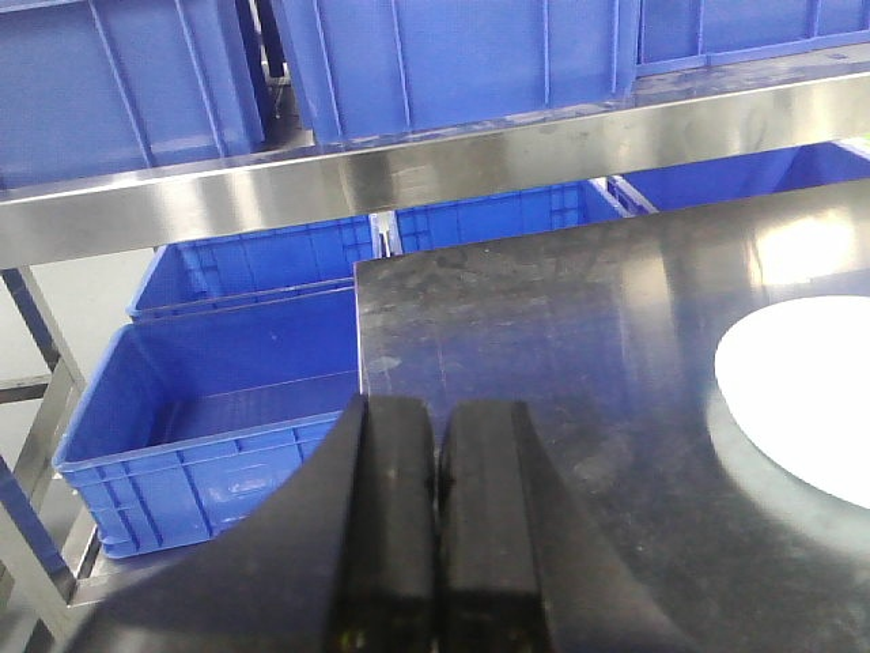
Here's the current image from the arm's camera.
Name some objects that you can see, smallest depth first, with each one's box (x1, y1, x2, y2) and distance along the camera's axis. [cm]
1. white round plate: [715, 295, 870, 507]; 42.0 cm
2. blue plastic crate: [0, 0, 269, 189]; 57.7 cm
3. metal shelf rack: [0, 45, 870, 639]; 59.1 cm
4. blue plastic crate: [273, 0, 639, 141]; 60.6 cm
5. blue plastic crate: [639, 0, 870, 75]; 72.4 cm
6. blue plastic crate: [53, 288, 359, 558]; 115.7 cm
7. blue plastic crate: [397, 181, 627, 253]; 142.8 cm
8. blue plastic crate: [128, 216, 374, 320]; 145.2 cm

